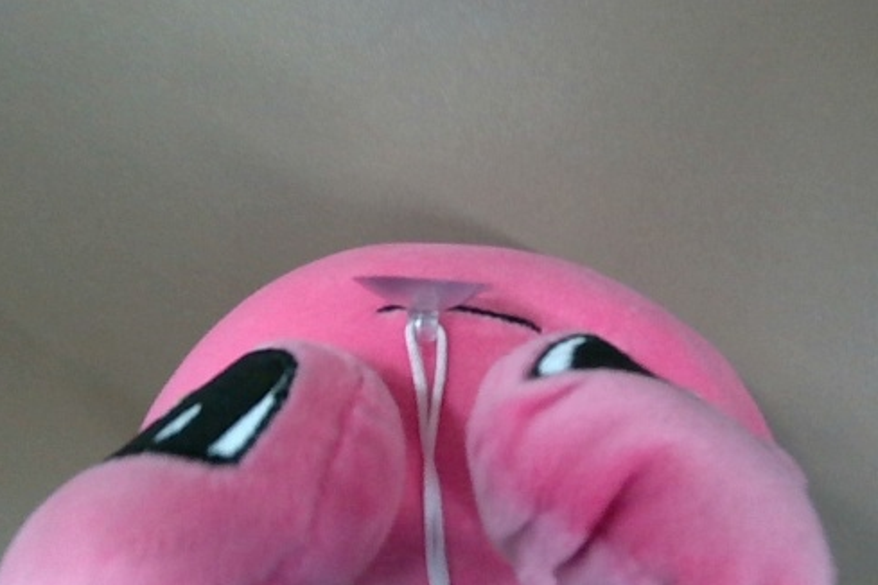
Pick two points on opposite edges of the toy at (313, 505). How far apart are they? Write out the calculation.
Physical size ≈ 12.6 cm
Endpoints: (45, 503), (811, 510)
Size in the image = √((811 - 45)² + (510 - 503)²) = 766 px
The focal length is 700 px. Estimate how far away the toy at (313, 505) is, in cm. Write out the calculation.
Distance = focal length · physical size / size in the image = 700 · 12.6 / 766 = 11.5 cm
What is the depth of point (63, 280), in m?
0.270
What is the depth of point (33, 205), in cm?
26.5
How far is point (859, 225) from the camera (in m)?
0.242
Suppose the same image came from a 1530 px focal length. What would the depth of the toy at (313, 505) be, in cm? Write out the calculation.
Distance = focal length · physical size / size in the image = 1530 · 12.6 / 766 = 25.2 cm
